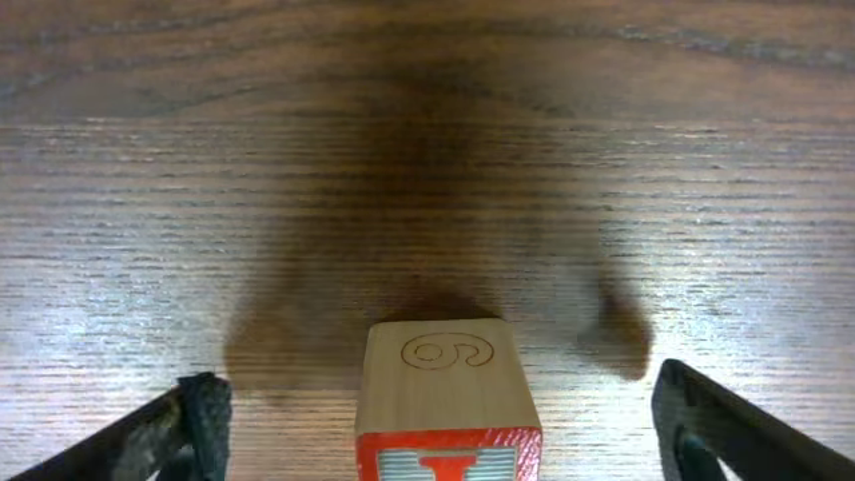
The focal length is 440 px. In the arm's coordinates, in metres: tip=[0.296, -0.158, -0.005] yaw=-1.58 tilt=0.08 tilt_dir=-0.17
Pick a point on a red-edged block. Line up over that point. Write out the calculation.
Red-edged block: pixel (446, 449)
Spot straight below the gripper: (423, 377)
Offset right in the picture ≈ 0.004 m
Offset up in the picture ≈ 0.010 m (measured in the arm's xy plane; from this camera angle, the point appears below the landing spot)
Picture right, in the arm's axes = (cos(yaw), sin(yaw)) = (cos(-1.58), sin(-1.58)) = (-0.009, -1.000)
Picture up, in the arm's axes = (-sin(yaw), cos(yaw)) = (1.000, -0.009)
Move = offset right × picture right + offset up × picture up = 0.004 × (-0.009, -1.000) + 0.010 × (1.000, -0.009) = (0.010, -0.004) m
New position = tip + move = (0.296, -0.158) + (0.010, -0.004) = (0.306, -0.162) m
Length of the move = √(0.010² + (-0.004)²) = 0.011 m
Lined up before moving (within 0.02 m)? 0.011 < 0.02, so yes
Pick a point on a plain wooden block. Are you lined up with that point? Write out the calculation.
Plain wooden block: pixel (446, 414)
Spot straight below the gripper: (423, 377)
Offset right in the picture ≈ 0.004 m
Offset up in the picture ≈ 0.014 m (measured in the arm's xy plane; from this camera angle, the point appears below the landing spot)
Picture right, in the arm's axes = (cos(yaw), sin(yaw)) = (cos(-1.58), sin(-1.58)) = (-0.009, -1.000)
Picture up, in the arm's axes = (-sin(yaw), cos(yaw)) = (1.000, -0.009)
Move = offset right × picture right + offset up × picture up = 0.004 × (-0.009, -1.000) + 0.014 × (1.000, -0.009) = (0.014, -0.004) m
New position = tip + move = (0.296, -0.158) + (0.014, -0.004) = (0.310, -0.162) m
Length of the move = √(0.014² + (-0.004)²) = 0.015 m
Lined up (within 0.02 m)? 0.015 < 0.02, so yes
